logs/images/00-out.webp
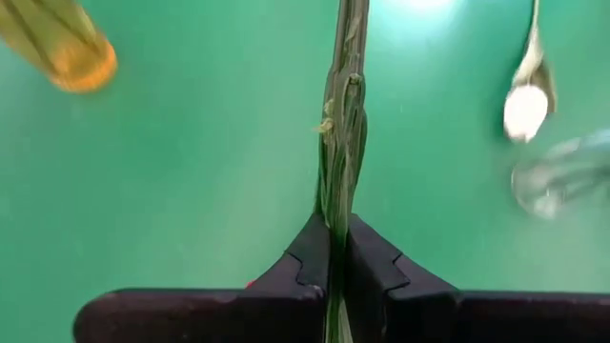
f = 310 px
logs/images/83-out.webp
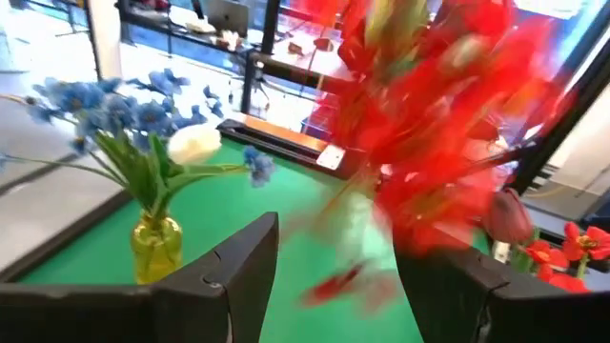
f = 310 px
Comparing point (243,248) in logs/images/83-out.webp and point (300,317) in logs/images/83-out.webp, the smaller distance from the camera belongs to point (243,248) in logs/images/83-out.webp.
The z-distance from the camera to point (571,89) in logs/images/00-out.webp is 32 cm.
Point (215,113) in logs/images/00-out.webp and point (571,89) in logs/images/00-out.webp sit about 37 cm from each other.
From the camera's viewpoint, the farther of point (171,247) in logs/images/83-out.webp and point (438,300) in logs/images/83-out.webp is point (171,247) in logs/images/83-out.webp.
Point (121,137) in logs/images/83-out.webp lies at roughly 31 cm from the camera.
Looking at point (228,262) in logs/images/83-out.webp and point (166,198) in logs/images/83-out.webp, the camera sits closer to point (228,262) in logs/images/83-out.webp.
